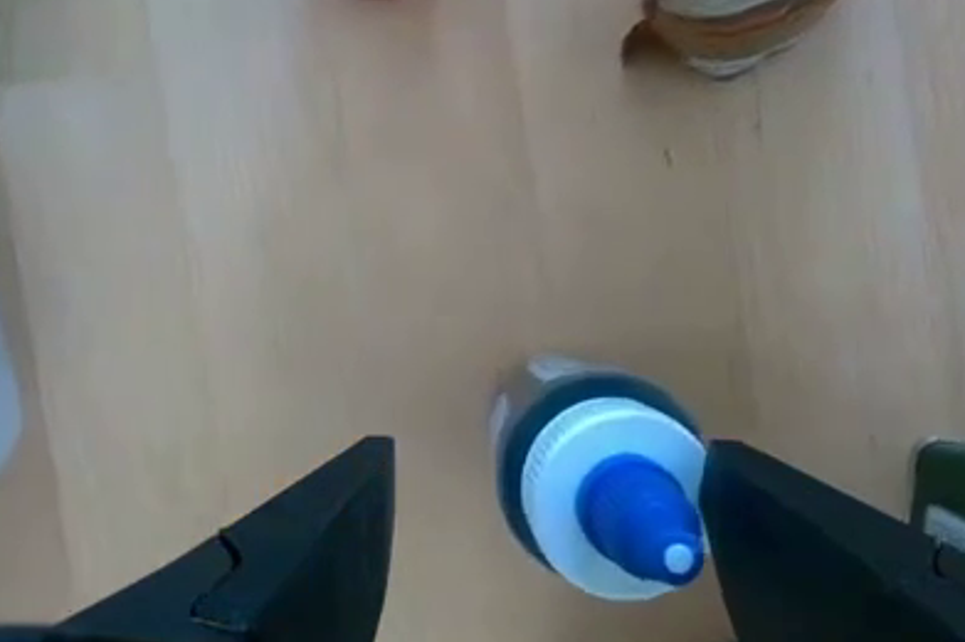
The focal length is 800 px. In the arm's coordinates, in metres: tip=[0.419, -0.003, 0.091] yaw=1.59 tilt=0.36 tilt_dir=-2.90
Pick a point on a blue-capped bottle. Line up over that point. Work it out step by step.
Blue-capped bottle: pixel (600, 453)
Going straight down, the gripper lands at: (547, 473)
Offset right in the image ≈ 0.007 m
Offset up in the image ≈ 0.003 m
Image right, in the arm's axes = (cos(yaw), sin(yaw)) = (cos(1.59), sin(1.59)) = (-0.019, 1.000)
Image up, in the arm's axes = (-sin(yaw), cos(yaw)) = (-1.000, -0.019)
Move = offset right × image right + offset up × image up = 0.007 × (-0.019, 1.000) + 0.003 × (-1.000, -0.019) = (-0.003, 0.007) m
New position = tip + move = (0.419, -0.003) + (-0.003, 0.007) = (0.416, 0.004) m
Distance to move = √((-0.003)² + 0.007²) = 0.008 m
Lined up before moving (within 0.02 m)? 0.008 < 0.02, so yes
